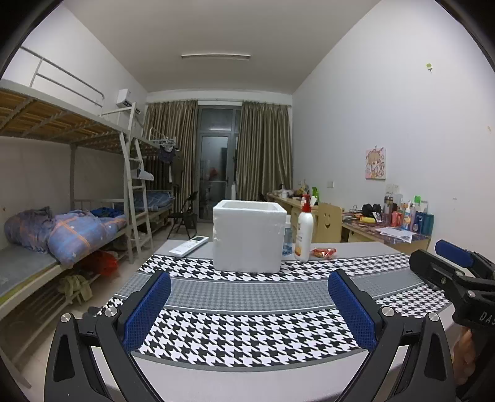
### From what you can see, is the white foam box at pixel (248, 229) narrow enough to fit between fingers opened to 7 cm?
no

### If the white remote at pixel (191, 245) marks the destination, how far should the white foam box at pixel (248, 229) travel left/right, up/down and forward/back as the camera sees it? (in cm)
left: 18.0, down: 6.1, forward: 13.8

